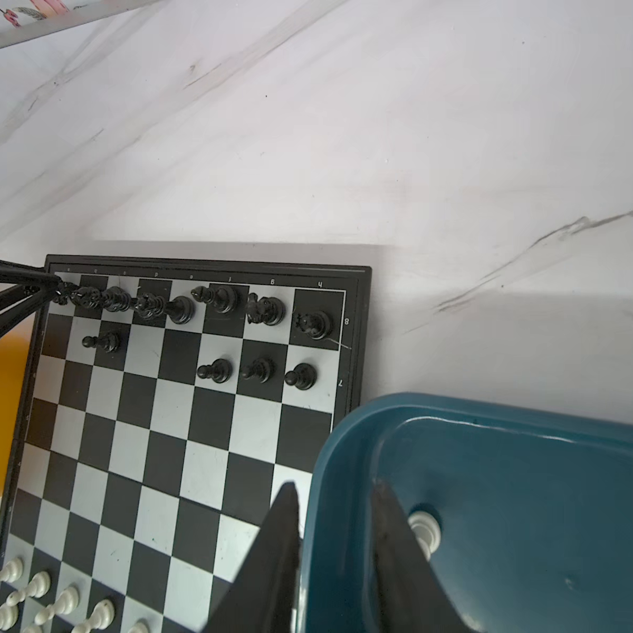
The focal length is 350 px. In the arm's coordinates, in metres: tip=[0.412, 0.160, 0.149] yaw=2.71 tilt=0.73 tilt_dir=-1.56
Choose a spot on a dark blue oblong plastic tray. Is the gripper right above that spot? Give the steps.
Dark blue oblong plastic tray: at (610, 526)
Where the gripper would land: (404, 426)
Gap right in the image ~ 0.100 m
Gap up in the image ~ -0.040 m
Image right, in the arm's axes = (cos(yaw), sin(yaw)) = (cos(2.71), sin(2.71)) = (-0.908, 0.418)
Image up, in the arm's axes = (-sin(yaw), cos(yaw)) = (-0.418, -0.908)
Move = gap right * image right + gap up * image up = 0.100 * (-0.908, 0.418) + (-0.040) * (-0.418, -0.908) = (-0.074, 0.078) m
New position = tip + move = (0.412, 0.160) + (-0.074, 0.078) = (0.338, 0.238) m
Distance to move = sqrt((-0.074)**2 + 0.078**2) = 0.108 m
Lined up (within 0.02 m)? 0.108 >= 0.02, so no
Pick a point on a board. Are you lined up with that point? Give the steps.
Board: at (152, 456)
Where the gripper would land: (404, 426)
Gap right in the image ~ -0.183 m
Gap up in the image ~ -0.027 m
Image right, in the arm's axes = (cos(yaw), sin(yaw)) = (cos(2.71), sin(2.71)) = (-0.908, 0.418)
Image up, in the arm's axes = (-sin(yaw), cos(yaw)) = (-0.418, -0.908)
Move = gap right * image right + gap up * image up = -0.183 * (-0.908, 0.418) + (-0.027) * (-0.418, -0.908) = (0.177, -0.052) m
New position = tip + move = (0.412, 0.160) + (0.177, -0.052) = (0.589, 0.108) m
Distance to move = sqrt(0.177**2 + (-0.052)**2) = 0.184 m
Lined up (within 0.02 m)? 0.184 >= 0.02, so no
